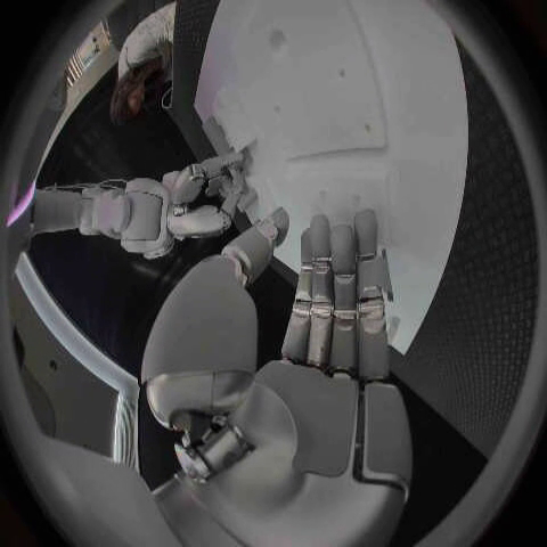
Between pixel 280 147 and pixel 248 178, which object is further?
pixel 248 178

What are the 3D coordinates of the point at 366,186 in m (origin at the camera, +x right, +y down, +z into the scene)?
(0.069, -0.053, 0.098)

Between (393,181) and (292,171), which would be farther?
(292,171)

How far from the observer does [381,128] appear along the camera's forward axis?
0.06 m

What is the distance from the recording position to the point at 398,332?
0.17m

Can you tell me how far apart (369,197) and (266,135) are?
0.12 m

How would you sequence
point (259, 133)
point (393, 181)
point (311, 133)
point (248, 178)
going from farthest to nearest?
1. point (248, 178)
2. point (259, 133)
3. point (311, 133)
4. point (393, 181)

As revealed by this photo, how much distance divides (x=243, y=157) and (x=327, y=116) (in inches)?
6.24

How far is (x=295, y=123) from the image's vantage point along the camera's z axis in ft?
0.35

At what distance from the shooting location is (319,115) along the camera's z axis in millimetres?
86

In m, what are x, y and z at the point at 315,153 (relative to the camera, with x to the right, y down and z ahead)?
(0.033, -0.081, 0.112)

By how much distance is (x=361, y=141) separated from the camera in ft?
0.25

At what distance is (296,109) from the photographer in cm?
9.5

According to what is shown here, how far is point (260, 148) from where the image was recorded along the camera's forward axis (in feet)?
0.57

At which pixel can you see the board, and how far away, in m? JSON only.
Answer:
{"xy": [376, 137], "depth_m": 0.068}

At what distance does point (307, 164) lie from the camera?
0.14 meters

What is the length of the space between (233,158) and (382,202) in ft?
0.65

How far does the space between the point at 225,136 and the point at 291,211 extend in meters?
0.14
